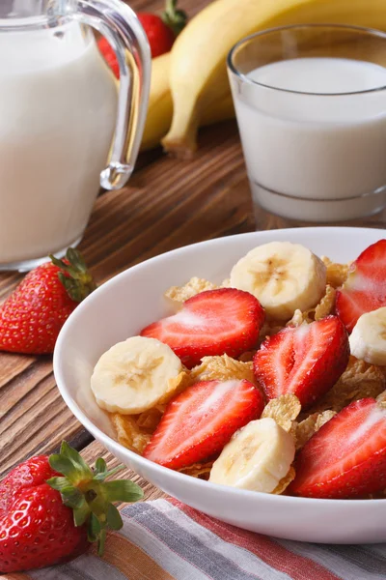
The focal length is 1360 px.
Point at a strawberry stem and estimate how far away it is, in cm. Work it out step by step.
Location: (91, 493)
Edges: (60, 449), (120, 529)
Apparent size = √((120 − 60)² + (529 − 449)²) = 100 px
Physical size ≈ 2.7 cm
Distance from the camera = focal length × physical size / apparent size = 1360 × 2.7 / 100 = 36.7 cm
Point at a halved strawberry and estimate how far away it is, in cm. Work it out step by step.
Location: (211, 325)
Edges: (142, 335), (263, 312)
Apparent size = √((263 − 142)² + (335 − 312)²) = 123 px
Physical size ≈ 3.8 cm
Distance from the camera = focal length × physical size / apparent size = 1360 × 3.8 / 123 = 42.0 cm
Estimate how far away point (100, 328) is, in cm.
43.6
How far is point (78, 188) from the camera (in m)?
0.51
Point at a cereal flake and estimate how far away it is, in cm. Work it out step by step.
Location: (222, 369)
Edges: (191, 370), (252, 369)
Apparent size = √((252 − 191)² + (370 − 369)²) = 61 px
Physical size ≈ 1.8 cm
Distance from the camera = focal length × physical size / apparent size = 1360 × 1.8 / 61 = 40.1 cm
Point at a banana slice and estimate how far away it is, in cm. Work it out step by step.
Location: (281, 277)
Edges: (233, 268), (325, 286)
Apparent size = √((325 − 233)² + (286 − 268)²) = 94 px
Physical size ≈ 3.0 cm
Distance from the camera = focal length × physical size / apparent size = 1360 × 3.0 / 94 = 43.4 cm
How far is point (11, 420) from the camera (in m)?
0.45
